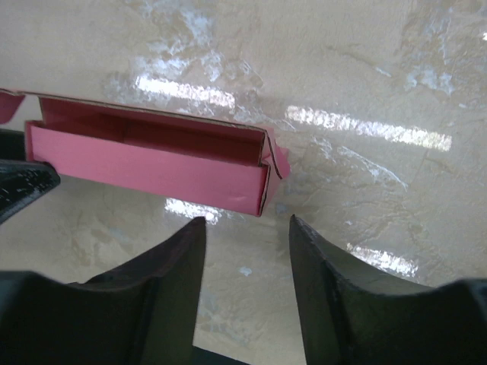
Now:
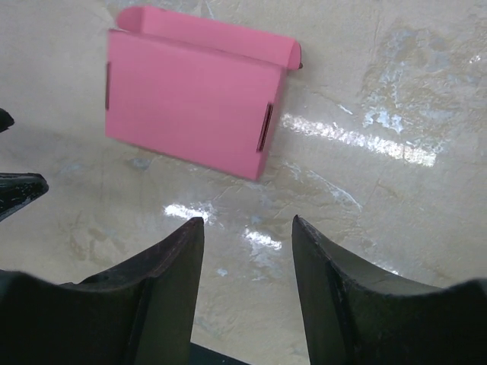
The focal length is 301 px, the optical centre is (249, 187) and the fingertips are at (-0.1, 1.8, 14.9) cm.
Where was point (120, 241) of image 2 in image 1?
[127, 242]
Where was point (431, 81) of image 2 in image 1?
[485, 29]
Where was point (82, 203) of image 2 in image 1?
[83, 202]
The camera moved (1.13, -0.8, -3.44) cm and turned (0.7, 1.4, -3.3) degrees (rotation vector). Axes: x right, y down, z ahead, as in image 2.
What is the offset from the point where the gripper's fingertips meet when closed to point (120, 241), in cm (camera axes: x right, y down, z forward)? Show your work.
Same point in image 1: (127, 242)
Lens distortion: small
Corrected for the turn = (127, 242) rotated by (-0.7, -1.4, 3.3) degrees = (115, 239)
Disparity in x = 115 - 120 = -5 px, too small to triangulate
Depth by eye ≈ 26.9 cm
Right of the camera = (x - centre x) · depth / focal length = (120 - 249) · 26.9 / 301 = -11.5 cm
Down from the camera = (y - centre y) · depth / focal length = (241 - 187) · 26.9 / 301 = 4.8 cm
Offset = (right, down, depth) - fingertips = (-11.5, 4.8, 26.9) - (-0.1, 1.8, 14.9) = (-11.4, 3.0, 12.0) cm
Would closing now pinch that exact spot? no
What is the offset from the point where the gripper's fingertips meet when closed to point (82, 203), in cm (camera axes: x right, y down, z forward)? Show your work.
Same point in image 1: (83, 202)
Lens distortion: small
Corrected for the turn = (83, 202) rotated by (-0.7, -1.4, 3.3) degrees = (72, 196)
Disparity in x = 72 - 82 = -10 px
Pixels from centre = 72 - 249 = -177 px
Depth = (focal length · move right - pixels from centre · move ahead) / disparity = (301 · 1.13 - (-177) · (-3.44)) / (-10) = (340.13 - 608.88) / (-10) = -268.75 / (-10) = 26.9 cm
Right of the camera ≈ -15.1 cm
Down from the camera ≈ 1.5 cm
Offset = (right, down, depth) - fingertips = (-15.1, 1.5, 26.9) - (-0.1, 1.8, 14.9) = (-15.0, -0.3, 12.0) cm
Would closing now pinch that exact spot? no
